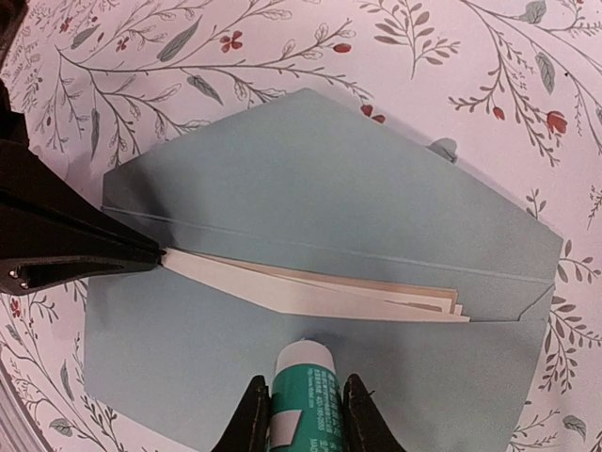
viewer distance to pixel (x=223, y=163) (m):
0.137
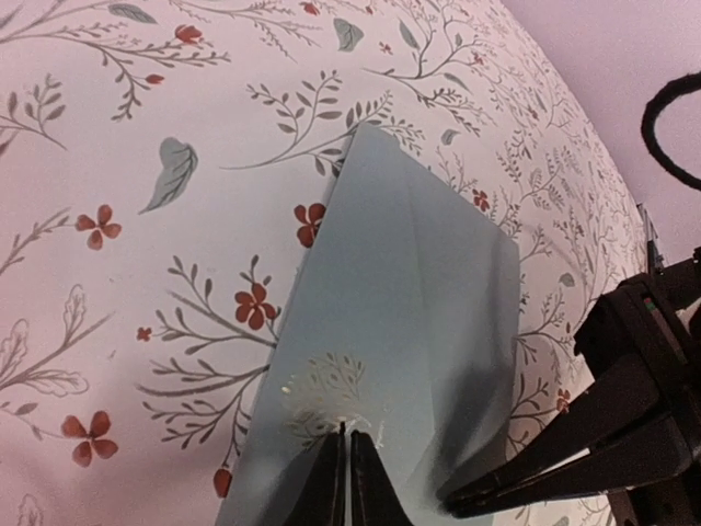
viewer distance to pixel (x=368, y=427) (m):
0.108
